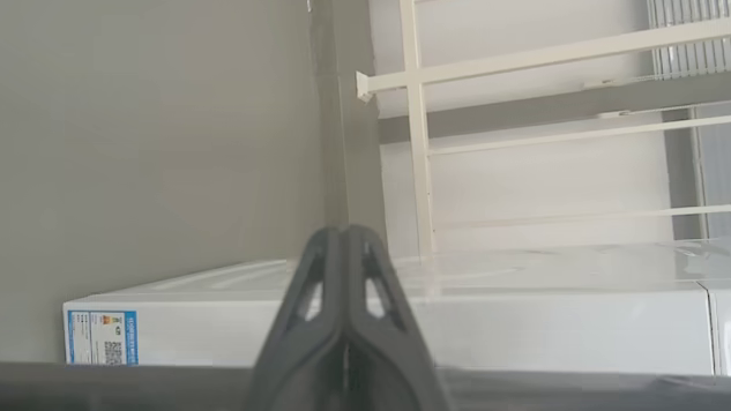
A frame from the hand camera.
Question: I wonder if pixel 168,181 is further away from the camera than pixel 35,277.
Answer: yes

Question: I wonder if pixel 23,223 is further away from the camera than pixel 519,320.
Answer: yes

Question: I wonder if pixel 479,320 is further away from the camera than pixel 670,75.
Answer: no

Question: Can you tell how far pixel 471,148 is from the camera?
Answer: 127.1 cm

